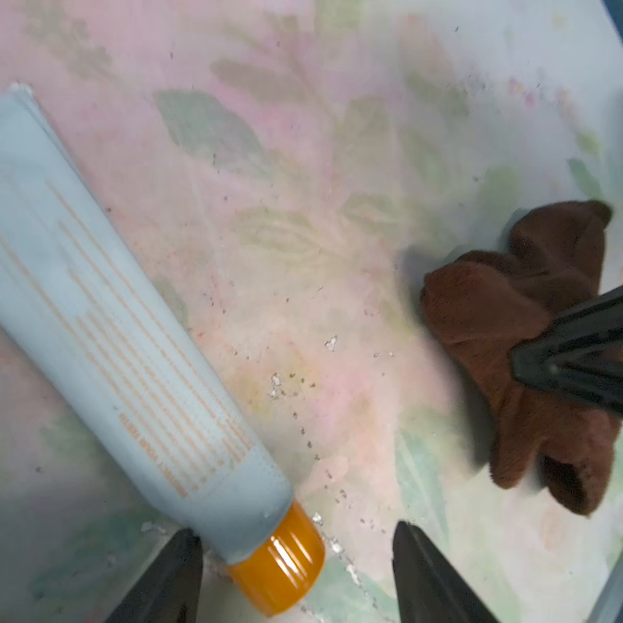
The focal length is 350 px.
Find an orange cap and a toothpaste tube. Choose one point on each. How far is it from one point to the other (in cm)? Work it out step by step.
Orange cap: at (279, 560), depth ≈ 10.2 cm
Toothpaste tube: at (69, 324), depth ≈ 9.8 cm
Offset across the image ≈ 8.7 cm
Depth offset = 10.2 - 9.8 = 0.4 cm
Total distance = sqrt(offset across the image^2 + depth offset^2) = sqrt(8.7^2 + 0.4^2) = 8.7 cm
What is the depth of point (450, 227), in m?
0.193
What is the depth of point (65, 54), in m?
0.125
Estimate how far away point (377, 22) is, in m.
0.202
